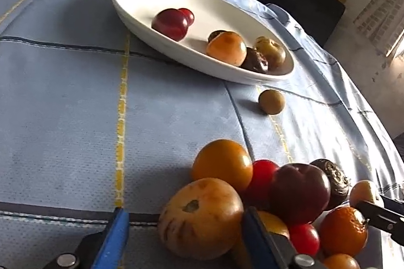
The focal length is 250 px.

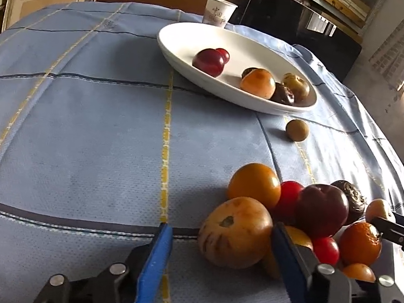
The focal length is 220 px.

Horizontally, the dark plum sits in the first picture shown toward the right.
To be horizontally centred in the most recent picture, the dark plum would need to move left.
